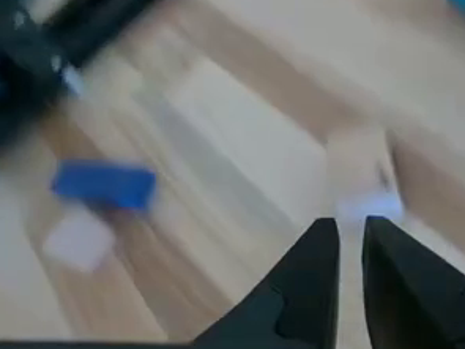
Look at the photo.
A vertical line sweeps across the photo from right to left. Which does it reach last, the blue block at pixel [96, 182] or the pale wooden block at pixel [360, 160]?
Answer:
the blue block
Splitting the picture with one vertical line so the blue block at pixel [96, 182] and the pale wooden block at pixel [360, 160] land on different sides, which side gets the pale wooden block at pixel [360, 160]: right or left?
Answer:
right
